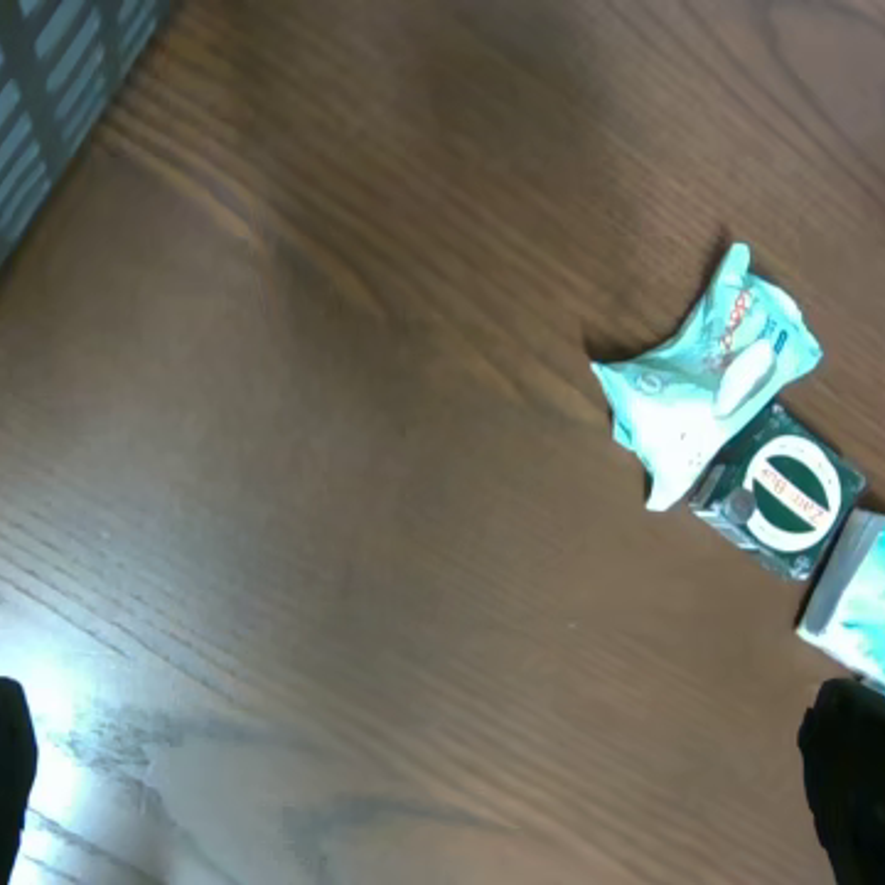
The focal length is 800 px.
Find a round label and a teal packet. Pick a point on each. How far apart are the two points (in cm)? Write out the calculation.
Round label: at (790, 475), depth ≈ 38.2 cm
Teal packet: at (692, 389), depth ≈ 36.3 cm
Offset in the image plane ≈ 6.7 cm
Depth offset = 38.2 - 36.3 = 1.9 cm
Straight-line distance = √(offset in the image plane² + depth offset²) = √(6.7² + 1.9²) = 7.0 cm
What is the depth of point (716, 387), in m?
0.37
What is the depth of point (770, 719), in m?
0.41
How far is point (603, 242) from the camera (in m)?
0.39
